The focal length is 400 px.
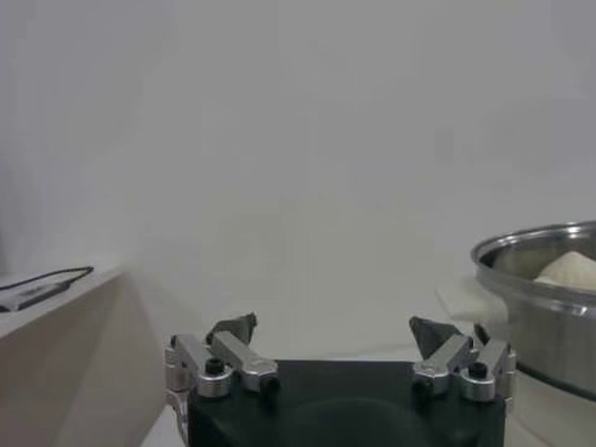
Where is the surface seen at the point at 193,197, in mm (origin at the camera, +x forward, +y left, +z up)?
(673, 172, 43)

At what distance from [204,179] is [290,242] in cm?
17.6

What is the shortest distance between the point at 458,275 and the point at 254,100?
44.8cm

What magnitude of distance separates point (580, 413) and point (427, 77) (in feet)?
1.712

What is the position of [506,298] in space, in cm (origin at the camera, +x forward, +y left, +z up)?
(28.7, -15.5, -5.5)

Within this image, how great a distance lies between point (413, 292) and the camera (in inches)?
26.66

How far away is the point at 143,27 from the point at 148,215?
0.978 ft

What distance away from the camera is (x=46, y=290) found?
19.63 inches

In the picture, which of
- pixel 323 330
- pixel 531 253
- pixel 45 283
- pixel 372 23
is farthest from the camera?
pixel 323 330

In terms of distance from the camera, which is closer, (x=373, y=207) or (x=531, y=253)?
(x=531, y=253)

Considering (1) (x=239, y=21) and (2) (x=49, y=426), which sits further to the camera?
(2) (x=49, y=426)

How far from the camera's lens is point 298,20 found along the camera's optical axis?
625 mm

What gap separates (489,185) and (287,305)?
397 mm

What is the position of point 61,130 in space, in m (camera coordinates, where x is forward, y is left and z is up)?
(0.670, 0.386, 0.151)

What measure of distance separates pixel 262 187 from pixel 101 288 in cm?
33.0

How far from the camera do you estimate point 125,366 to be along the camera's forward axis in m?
0.722

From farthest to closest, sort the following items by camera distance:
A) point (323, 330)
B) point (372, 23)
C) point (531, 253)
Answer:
point (323, 330), point (372, 23), point (531, 253)

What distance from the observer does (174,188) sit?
26.50 inches

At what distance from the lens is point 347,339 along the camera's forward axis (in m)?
0.695

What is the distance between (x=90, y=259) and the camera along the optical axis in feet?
2.289

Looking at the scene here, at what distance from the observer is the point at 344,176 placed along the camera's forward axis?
65.6cm

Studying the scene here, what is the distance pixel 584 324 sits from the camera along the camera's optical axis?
23.4 cm
